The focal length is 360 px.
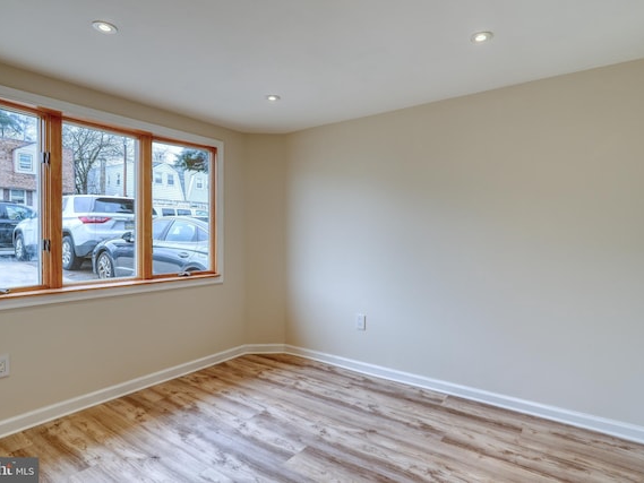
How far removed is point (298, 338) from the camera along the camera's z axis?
3.80 m

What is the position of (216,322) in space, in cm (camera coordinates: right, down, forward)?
(-105, 81, 359)

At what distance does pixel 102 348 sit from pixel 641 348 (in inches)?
145

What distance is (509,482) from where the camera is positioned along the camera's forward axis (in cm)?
187

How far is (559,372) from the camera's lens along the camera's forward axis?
2454 millimetres

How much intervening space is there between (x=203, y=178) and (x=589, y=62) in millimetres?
3171

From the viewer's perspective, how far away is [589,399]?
2368 millimetres

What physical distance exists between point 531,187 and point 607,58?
0.85 metres

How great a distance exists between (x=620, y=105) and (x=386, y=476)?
263 cm

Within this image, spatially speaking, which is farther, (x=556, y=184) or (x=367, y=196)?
(x=367, y=196)

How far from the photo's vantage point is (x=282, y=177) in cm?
382

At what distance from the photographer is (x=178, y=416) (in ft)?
8.21

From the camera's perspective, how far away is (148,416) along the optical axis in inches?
98.3

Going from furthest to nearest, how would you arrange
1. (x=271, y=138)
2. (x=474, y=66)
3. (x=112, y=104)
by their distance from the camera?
(x=271, y=138) → (x=112, y=104) → (x=474, y=66)

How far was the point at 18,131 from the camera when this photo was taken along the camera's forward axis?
2.40 meters

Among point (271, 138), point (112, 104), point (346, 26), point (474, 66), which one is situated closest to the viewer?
point (346, 26)

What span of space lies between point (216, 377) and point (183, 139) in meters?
2.17

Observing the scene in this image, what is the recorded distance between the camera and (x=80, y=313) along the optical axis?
102 inches

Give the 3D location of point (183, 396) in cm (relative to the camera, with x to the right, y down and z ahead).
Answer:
(-109, 122, 283)

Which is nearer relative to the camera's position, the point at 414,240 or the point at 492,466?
the point at 492,466

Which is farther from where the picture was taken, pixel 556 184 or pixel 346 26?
pixel 556 184

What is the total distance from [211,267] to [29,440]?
186 centimetres

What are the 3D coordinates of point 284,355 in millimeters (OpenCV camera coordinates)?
(-393, 1204, 3776)
